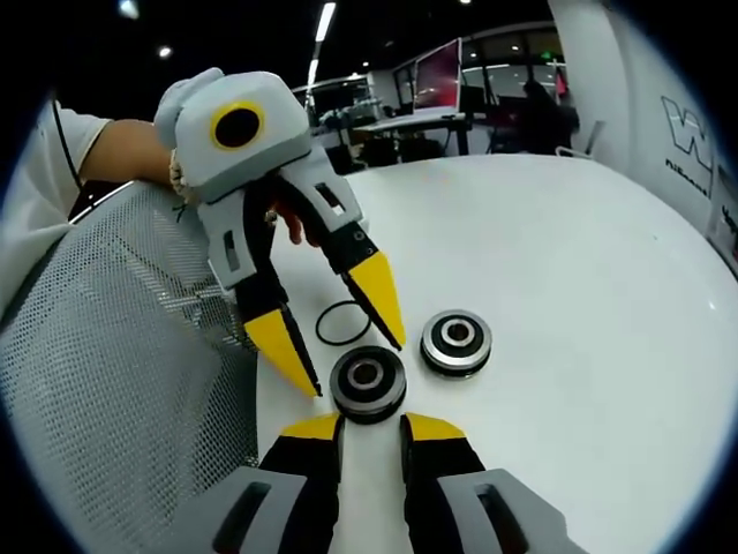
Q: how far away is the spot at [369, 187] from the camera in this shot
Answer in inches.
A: 15.8 in
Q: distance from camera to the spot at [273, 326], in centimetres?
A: 11.3 cm
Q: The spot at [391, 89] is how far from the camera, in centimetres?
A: 311.4 cm
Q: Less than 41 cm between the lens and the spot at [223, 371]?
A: Yep
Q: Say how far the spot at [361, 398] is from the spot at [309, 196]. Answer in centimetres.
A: 11.0 cm
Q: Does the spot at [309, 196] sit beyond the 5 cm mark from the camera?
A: Yep
